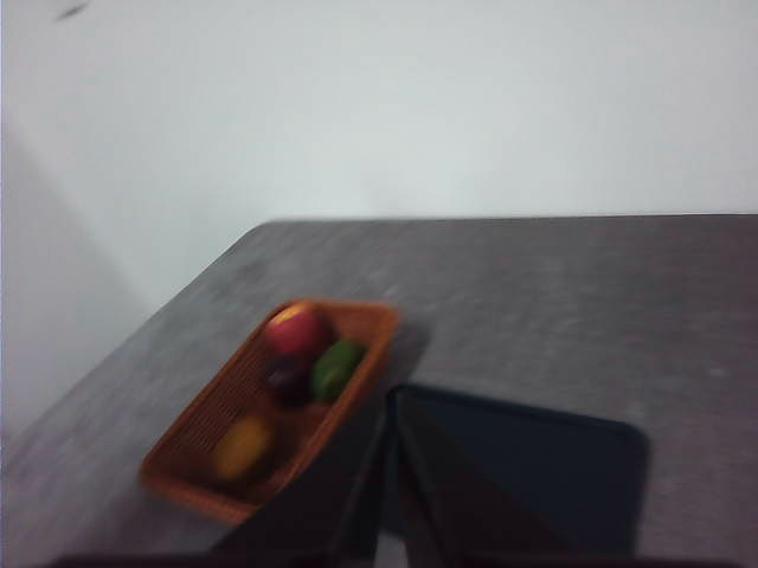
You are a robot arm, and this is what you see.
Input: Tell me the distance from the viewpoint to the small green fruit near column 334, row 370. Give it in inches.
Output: It's 23.0in away.
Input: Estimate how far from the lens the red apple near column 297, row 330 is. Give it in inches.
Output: About 25.1in from the camera.
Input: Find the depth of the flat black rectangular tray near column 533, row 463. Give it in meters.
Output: 0.489m from the camera.
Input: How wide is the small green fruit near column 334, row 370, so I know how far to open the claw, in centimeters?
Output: About 4.2cm.
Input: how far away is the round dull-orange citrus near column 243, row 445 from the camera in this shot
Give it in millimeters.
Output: That's 539mm.
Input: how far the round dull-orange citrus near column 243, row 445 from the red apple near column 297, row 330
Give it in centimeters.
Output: About 15.0cm apart.
